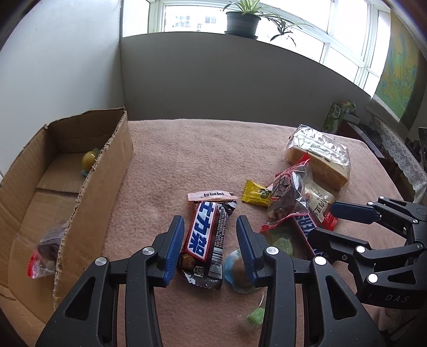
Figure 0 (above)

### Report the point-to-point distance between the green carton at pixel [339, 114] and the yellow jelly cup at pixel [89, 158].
Approx. 106.6 centimetres

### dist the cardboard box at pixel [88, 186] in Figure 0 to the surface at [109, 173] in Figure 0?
Approx. 4.0 centimetres

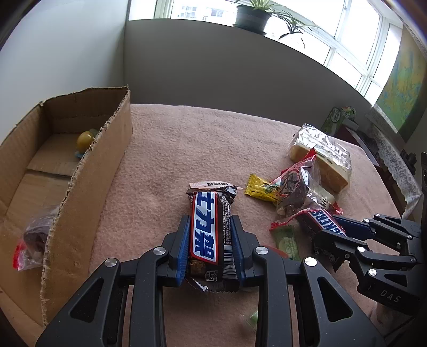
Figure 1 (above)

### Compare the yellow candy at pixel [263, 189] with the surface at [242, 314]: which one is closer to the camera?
The surface at [242, 314]

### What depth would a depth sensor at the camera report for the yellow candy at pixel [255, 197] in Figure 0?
Approx. 17.2 centimetres

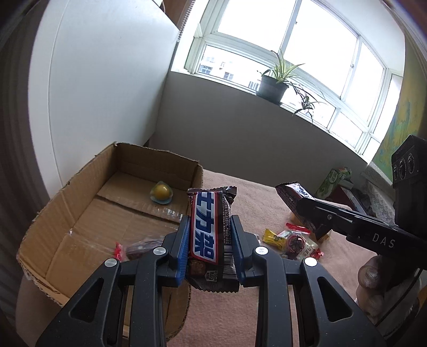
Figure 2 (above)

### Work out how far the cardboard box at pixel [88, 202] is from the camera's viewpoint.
Approx. 19.8 centimetres

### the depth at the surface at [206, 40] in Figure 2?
Approx. 104.5 centimetres

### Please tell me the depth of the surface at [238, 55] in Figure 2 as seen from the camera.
Approx. 115.5 centimetres

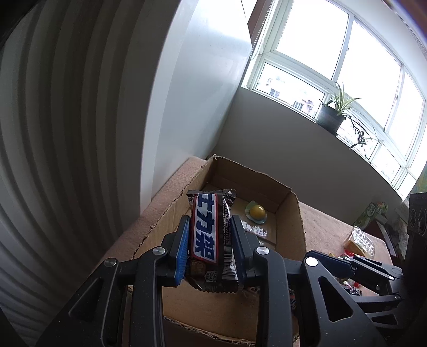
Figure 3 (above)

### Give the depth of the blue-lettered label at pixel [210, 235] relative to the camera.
Approx. 10.3 centimetres

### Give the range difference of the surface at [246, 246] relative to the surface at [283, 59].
Approx. -96.5 centimetres

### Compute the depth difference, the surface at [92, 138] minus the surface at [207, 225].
Approx. 6.6 centimetres

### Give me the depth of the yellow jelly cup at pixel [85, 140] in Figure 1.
Approx. 13.9 centimetres

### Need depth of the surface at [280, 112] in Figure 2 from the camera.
Approx. 71.3 centimetres

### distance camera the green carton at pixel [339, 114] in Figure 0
Approx. 66.6 centimetres

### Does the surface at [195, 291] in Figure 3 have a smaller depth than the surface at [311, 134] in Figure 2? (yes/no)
Yes

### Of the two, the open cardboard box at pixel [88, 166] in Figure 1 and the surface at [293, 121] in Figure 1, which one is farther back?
The surface at [293, 121] in Figure 1

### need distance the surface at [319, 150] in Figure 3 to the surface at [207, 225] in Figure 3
Approx. 82.2 centimetres

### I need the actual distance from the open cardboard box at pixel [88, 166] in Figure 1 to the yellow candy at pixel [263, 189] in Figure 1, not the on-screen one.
Approx. 15.8 centimetres

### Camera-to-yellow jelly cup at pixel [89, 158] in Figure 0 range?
Approx. 15.9 centimetres

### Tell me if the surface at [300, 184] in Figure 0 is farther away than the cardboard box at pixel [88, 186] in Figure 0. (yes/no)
Yes

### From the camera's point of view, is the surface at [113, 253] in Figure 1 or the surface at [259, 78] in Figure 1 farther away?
The surface at [259, 78] in Figure 1

